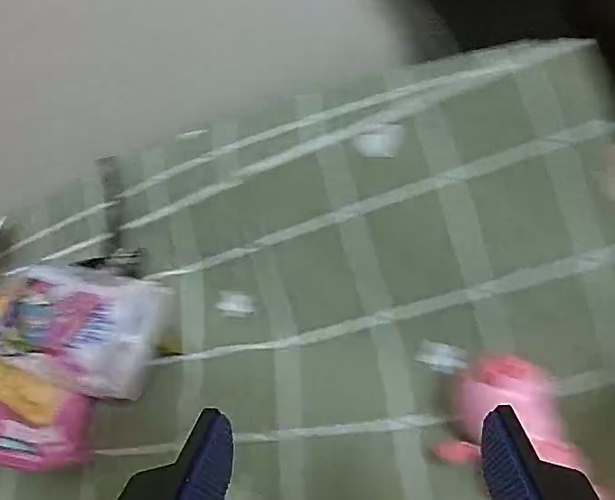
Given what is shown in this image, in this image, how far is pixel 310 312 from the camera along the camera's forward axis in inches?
10.18

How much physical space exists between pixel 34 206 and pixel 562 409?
325 mm

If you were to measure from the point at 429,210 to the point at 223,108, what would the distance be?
0.481 ft

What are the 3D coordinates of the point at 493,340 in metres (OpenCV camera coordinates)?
(0.077, 0.038, 0.222)

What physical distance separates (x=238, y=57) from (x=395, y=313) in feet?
0.541

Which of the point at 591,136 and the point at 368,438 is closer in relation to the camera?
the point at 591,136

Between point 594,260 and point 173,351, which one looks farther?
point 173,351

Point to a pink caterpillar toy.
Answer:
[506, 398]

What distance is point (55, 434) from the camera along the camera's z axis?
0.221 metres

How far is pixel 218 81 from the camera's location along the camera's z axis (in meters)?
0.306

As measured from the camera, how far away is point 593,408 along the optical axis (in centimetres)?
19.9

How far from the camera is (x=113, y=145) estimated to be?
0.328 m

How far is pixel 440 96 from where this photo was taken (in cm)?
22.5

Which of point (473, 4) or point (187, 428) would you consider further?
point (473, 4)

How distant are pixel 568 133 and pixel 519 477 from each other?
0.513 ft

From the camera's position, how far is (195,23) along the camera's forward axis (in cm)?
28.2

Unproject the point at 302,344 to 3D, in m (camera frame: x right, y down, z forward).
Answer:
(-0.002, 0.043, 0.254)

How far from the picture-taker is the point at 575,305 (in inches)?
8.05
